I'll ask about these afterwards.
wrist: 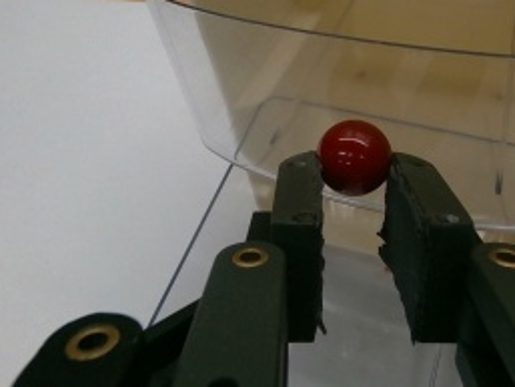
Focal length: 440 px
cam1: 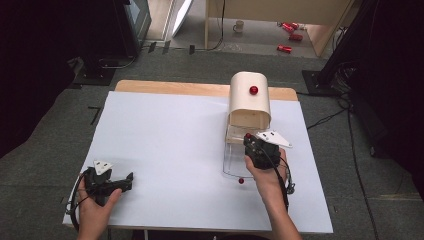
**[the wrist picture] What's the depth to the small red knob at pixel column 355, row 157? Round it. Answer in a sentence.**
That's 10 centimeters.

